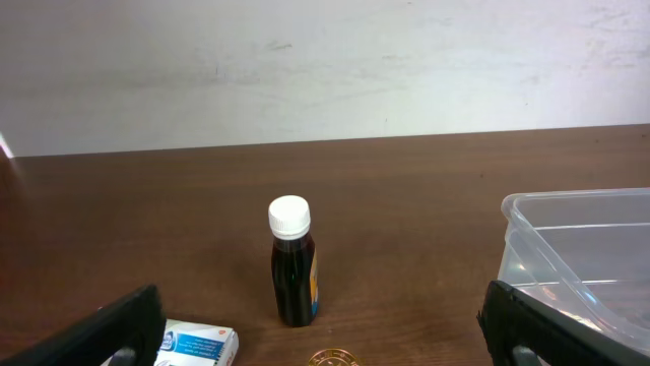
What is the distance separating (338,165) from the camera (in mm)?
536

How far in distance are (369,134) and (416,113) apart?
0.096 m

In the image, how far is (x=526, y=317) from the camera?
0.075 meters

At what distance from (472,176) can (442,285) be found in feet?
0.767

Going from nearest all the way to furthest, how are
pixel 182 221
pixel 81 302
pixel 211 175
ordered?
pixel 81 302 → pixel 182 221 → pixel 211 175

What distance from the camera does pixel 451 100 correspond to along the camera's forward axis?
0.602 m

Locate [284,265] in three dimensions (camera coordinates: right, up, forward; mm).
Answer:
(-31, -62, 249)

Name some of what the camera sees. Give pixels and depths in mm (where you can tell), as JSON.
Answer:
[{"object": "gold round lid", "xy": [333, 358]}, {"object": "white cap", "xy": [289, 217], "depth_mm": 237}, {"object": "white wall", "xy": [325, 61], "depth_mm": 553}]

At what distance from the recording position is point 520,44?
0.561m

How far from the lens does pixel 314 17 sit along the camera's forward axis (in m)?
0.518

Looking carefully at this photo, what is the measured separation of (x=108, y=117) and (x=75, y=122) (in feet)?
0.192

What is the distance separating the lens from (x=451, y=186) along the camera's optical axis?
0.470 meters

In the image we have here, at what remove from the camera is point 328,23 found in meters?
0.524

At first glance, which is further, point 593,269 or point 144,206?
point 144,206

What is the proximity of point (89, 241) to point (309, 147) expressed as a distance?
1.156 ft

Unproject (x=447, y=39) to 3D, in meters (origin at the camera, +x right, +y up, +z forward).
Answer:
(0.203, 0.242, 0.549)

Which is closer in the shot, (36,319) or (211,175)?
(36,319)

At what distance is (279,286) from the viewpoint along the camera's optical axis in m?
0.259
